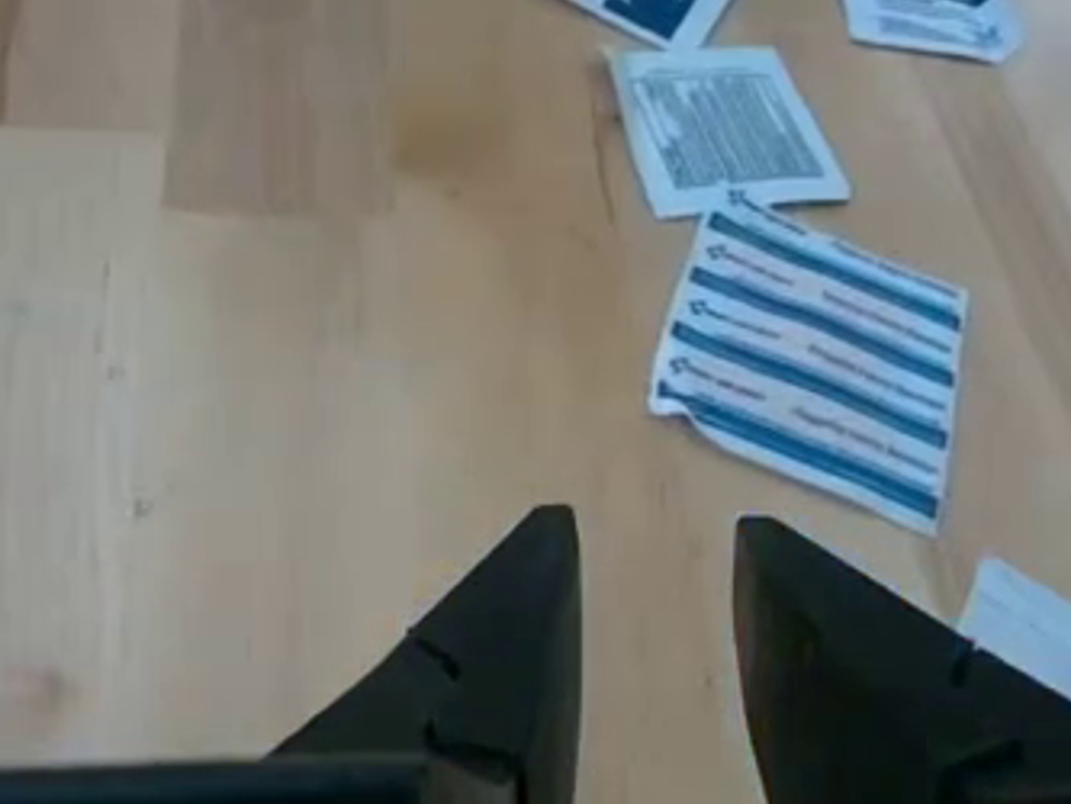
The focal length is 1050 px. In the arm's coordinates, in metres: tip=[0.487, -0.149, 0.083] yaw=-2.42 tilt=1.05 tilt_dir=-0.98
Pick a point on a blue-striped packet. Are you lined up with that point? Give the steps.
Blue-striped packet: pixel (812, 336)
Going straight down, the gripper lands at: (553, 753)
Error right in the picture ≈ 0.050 m
Error up in the picture ≈ 0.085 m
Picture right, in the arm's axes = (cos(yaw), sin(yaw)) = (cos(-2.42), sin(-2.42)) = (-0.751, -0.661)
Picture up, in the arm's axes = (-sin(yaw), cos(yaw)) = (0.661, -0.751)
Move = error right * picture right + error up * picture up = 0.050 * (-0.751, -0.661) + 0.085 * (0.661, -0.751) = (0.019, -0.097) m
New position = tip + move = (0.487, -0.149) + (0.019, -0.097) = (0.506, -0.246) m
Length of the move = sqrt(0.019^2 + (-0.097)^2) = 0.099 m
Lined up (within 0.02 m)? 0.099 >= 0.02, so no
